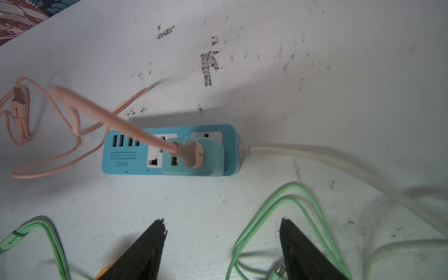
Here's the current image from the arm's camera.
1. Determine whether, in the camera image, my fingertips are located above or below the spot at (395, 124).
below
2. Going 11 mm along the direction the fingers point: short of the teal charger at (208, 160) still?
yes
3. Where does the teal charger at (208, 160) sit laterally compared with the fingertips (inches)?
0.4 to the left
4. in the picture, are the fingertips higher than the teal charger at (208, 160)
no
